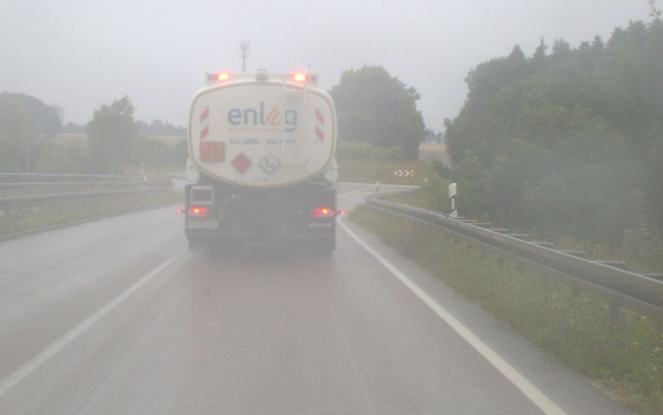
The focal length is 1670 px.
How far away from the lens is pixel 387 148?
26.3 metres

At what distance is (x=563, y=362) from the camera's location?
12687mm

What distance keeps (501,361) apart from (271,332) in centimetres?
1316

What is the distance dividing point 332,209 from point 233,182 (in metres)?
1.62

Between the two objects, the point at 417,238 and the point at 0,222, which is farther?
the point at 0,222

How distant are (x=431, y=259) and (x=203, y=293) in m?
3.68

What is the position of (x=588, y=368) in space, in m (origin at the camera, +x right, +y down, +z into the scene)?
(1.95, 1.21, 12.73)

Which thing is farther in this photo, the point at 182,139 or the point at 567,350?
the point at 182,139

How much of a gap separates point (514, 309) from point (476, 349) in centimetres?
241

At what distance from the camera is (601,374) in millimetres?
12653

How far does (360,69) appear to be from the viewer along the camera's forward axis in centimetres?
2632

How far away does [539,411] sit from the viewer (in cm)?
1058

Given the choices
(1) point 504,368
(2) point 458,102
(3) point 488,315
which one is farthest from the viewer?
(2) point 458,102

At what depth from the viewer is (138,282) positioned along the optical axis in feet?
86.1

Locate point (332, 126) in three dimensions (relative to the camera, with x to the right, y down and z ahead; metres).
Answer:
(0.02, -1.26, 26.40)

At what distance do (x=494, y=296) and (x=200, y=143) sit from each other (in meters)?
7.92

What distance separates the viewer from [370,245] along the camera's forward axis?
85.8 ft

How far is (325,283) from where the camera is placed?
26382mm

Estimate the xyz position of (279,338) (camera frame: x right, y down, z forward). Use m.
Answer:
(-0.81, 2.04, 26.24)

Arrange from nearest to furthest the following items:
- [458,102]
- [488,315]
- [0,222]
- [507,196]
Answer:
[488,315] < [458,102] < [0,222] < [507,196]

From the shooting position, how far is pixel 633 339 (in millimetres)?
12978

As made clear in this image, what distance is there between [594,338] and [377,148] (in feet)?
41.4
